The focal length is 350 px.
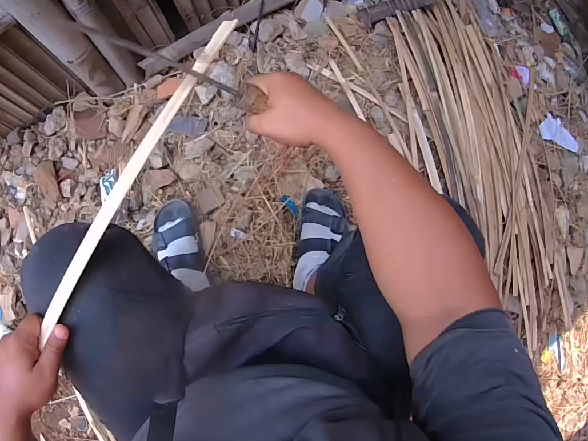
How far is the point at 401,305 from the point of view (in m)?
0.33

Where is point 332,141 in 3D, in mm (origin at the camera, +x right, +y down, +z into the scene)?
(42, -80, 357)

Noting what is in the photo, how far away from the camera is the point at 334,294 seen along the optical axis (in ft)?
1.42

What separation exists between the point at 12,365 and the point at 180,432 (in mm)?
186

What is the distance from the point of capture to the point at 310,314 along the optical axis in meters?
0.37

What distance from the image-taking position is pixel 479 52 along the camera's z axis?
780mm

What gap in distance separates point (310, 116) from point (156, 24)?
0.52 metres

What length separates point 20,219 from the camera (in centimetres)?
67.2

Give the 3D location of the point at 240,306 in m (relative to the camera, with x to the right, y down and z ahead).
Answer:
(-0.056, 0.093, 0.369)

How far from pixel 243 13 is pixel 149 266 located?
0.64 meters

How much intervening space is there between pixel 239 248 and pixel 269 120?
1.285 feet

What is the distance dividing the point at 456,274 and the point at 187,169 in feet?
2.00

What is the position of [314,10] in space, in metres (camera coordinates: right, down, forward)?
(0.079, -0.531, 0.784)

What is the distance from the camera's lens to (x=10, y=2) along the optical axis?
0.34m

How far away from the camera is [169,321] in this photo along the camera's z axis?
34.0 centimetres

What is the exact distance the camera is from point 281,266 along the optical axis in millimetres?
736

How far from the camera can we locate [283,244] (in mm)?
725

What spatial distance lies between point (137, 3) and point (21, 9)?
253mm
